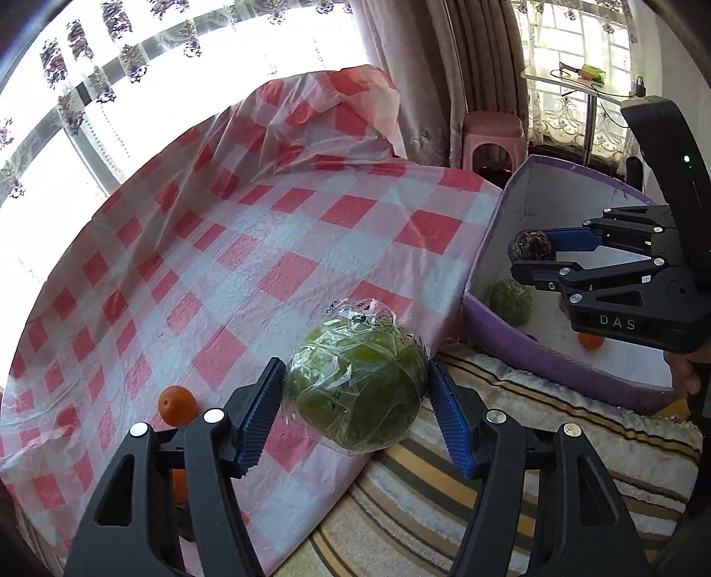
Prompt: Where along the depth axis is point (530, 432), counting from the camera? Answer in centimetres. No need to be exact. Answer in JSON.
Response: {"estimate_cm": 7}

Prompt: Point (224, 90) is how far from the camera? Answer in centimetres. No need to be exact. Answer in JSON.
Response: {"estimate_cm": 52}

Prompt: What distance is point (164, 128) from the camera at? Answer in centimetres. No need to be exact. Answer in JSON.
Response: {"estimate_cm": 45}

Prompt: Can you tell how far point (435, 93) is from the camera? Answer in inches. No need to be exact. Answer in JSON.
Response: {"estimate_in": 33}

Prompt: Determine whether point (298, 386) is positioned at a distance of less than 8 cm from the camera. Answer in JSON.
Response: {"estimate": false}

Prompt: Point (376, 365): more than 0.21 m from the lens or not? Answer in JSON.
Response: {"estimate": false}

